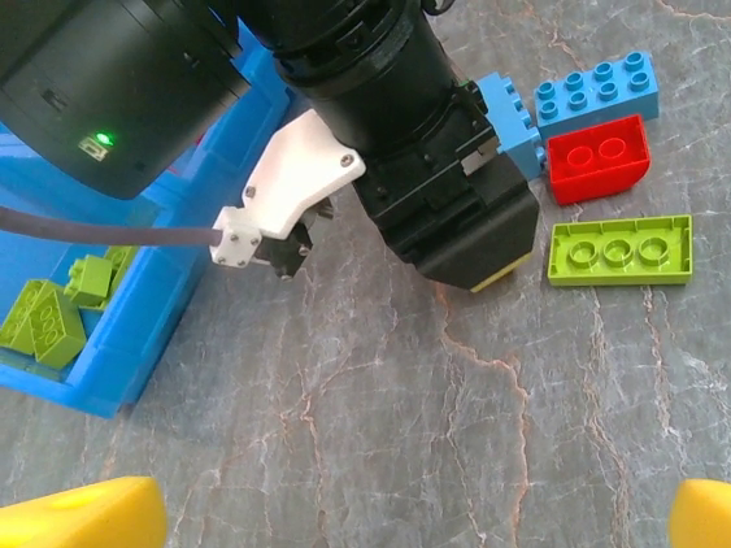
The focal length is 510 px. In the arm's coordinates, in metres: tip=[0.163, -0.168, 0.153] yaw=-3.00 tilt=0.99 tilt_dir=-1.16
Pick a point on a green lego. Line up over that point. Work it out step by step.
Green lego: pixel (622, 251)
Spot straight below the gripper: (555, 546)
Offset right in the picture ≈ 0.051 m
Offset up in the picture ≈ 0.130 m
Picture right, in the arm's axes = (cos(yaw), sin(yaw)) = (cos(-3.00), sin(-3.00)) = (-0.990, -0.141)
Picture up, in the arm's axes = (-sin(yaw), cos(yaw)) = (0.141, -0.990)
Move = offset right × picture right + offset up × picture up = 0.051 × (-0.990, -0.141) + 0.130 × (0.141, -0.990) = (-0.032, -0.136) m
New position = tip + move = (0.163, -0.168) + (-0.032, -0.136) = (0.131, -0.304) m
Distance to move = √((-0.032)² + (-0.136)²) = 0.140 m
Lined up before moving (within 0.02 m)? 0.140 ≥ 0.02, so no
